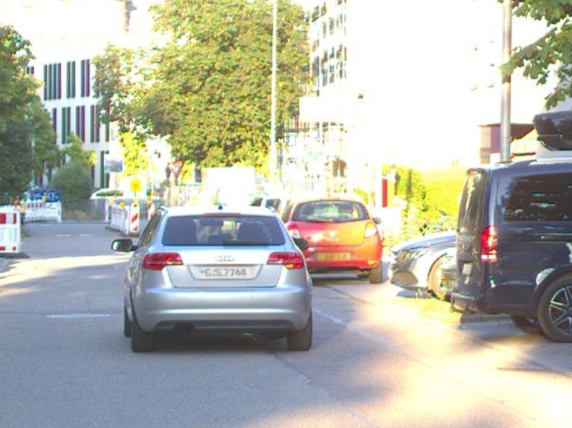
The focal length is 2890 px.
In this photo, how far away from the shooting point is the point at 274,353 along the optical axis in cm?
2680

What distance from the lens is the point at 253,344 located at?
92.1 feet

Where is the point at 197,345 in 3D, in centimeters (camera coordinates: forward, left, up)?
(2809, 86, -126)

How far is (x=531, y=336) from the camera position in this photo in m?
30.5

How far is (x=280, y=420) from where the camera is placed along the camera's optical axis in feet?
65.1

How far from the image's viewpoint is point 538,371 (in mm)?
25214

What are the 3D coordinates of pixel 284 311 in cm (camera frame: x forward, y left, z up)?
(2686, 2, -90)

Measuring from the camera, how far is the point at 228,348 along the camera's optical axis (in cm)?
2771

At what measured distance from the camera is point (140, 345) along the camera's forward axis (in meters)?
28.3

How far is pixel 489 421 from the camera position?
784 inches

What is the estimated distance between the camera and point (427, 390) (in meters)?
22.8
